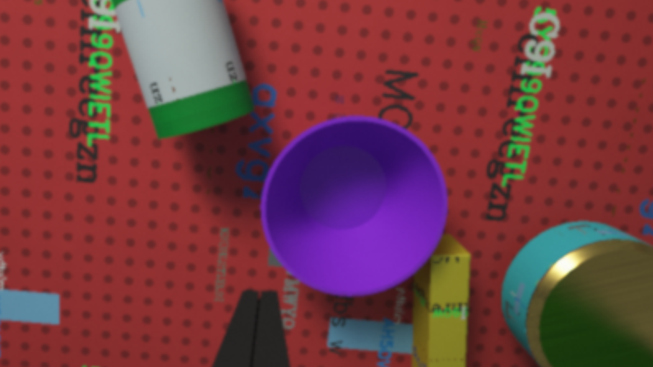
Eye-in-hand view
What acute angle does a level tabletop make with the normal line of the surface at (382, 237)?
28°
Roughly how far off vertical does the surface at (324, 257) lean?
27°
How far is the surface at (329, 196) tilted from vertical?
90°
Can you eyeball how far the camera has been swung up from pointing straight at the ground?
16°
